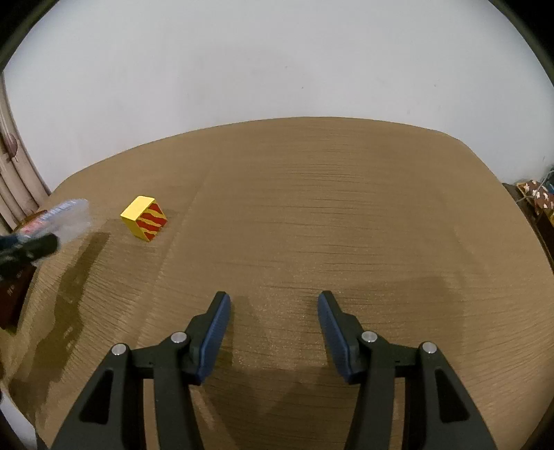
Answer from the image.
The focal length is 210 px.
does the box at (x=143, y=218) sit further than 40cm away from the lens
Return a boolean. false
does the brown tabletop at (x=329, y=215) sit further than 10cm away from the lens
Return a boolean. true
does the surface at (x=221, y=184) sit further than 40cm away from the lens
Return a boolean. false
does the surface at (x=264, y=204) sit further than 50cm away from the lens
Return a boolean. false
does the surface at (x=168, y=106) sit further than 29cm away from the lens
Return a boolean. true
